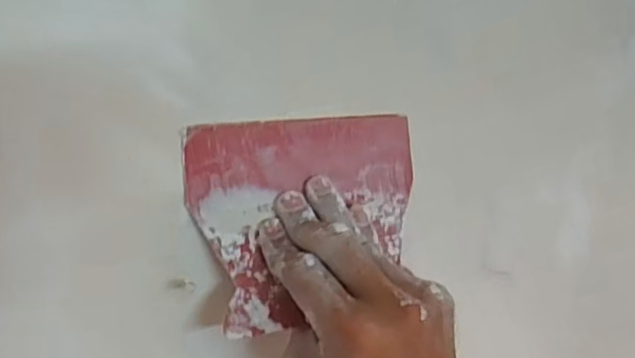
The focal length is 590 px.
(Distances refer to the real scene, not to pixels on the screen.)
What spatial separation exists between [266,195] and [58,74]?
11.5cm

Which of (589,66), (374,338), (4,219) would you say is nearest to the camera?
(374,338)

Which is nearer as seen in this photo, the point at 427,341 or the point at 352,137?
the point at 427,341

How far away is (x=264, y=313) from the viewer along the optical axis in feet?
0.940

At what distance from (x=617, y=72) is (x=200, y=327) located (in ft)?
1.001

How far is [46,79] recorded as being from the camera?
277 mm

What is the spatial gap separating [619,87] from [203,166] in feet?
0.909

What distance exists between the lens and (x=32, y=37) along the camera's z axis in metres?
0.271

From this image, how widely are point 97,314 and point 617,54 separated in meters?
0.351

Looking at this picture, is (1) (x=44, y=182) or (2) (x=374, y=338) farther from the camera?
(1) (x=44, y=182)

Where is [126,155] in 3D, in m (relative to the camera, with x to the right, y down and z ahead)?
(-0.095, -0.012, 0.295)

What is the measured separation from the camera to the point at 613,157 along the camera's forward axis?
39.7 centimetres

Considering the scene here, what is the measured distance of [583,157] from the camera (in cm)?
39.0

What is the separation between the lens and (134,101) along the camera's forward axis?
0.293 m

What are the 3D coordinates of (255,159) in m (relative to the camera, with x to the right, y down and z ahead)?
(-0.032, -0.010, 0.302)

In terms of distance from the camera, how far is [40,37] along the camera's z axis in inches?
10.74

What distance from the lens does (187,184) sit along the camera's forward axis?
0.291 m

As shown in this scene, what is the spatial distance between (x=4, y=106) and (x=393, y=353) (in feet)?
0.678

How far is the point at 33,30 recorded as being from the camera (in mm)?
271

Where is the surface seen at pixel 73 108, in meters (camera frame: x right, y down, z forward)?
(-0.117, -0.034, 0.284)

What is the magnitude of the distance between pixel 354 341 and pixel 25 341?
0.165 metres

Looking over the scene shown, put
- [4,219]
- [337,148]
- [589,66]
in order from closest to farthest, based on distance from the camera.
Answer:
[4,219]
[337,148]
[589,66]

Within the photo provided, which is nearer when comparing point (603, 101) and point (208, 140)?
point (208, 140)
